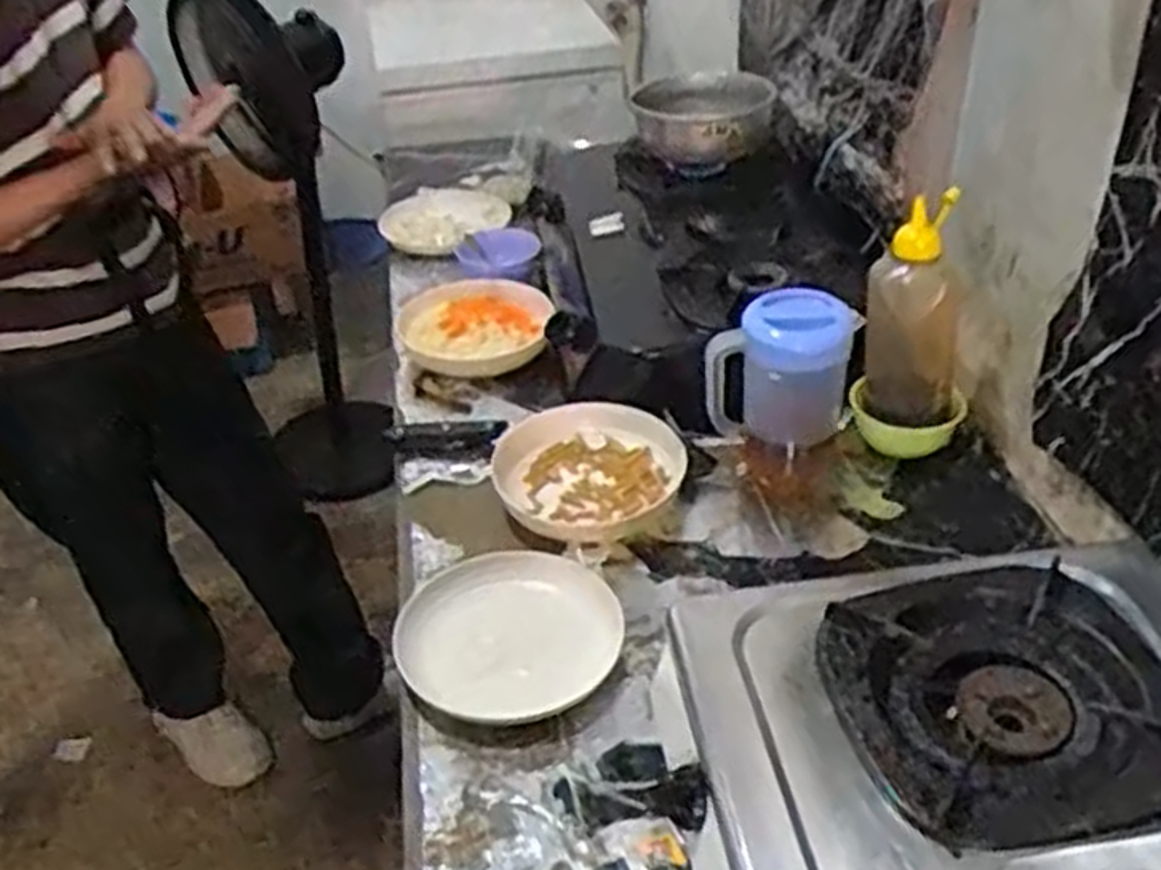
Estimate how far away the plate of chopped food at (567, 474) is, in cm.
108.9
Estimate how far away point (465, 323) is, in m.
1.297
